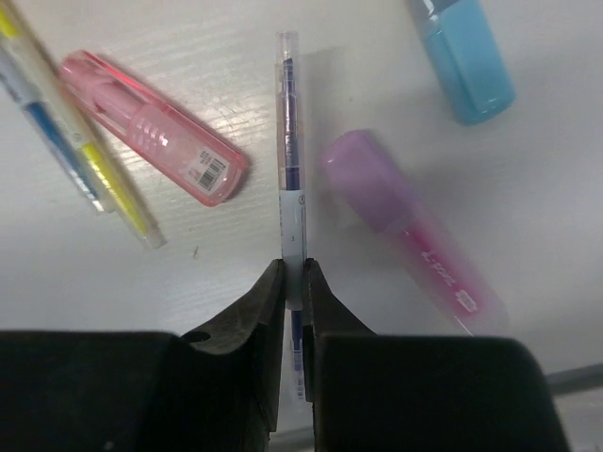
[request] Say the depth of the tabletop at pixel (528, 236). Use mm. A rough figure will do. Leave out the unit.
[reply] 170
[request] What is the distance between the camera and the spot at (535, 225)? Use mm. A rough figure will do. Leave out the unit.
[reply] 169
[request] So how far away from us is the spot at (213, 173) in this picture? Use mm. A rough figure will do. Leave out the unit.
[reply] 153
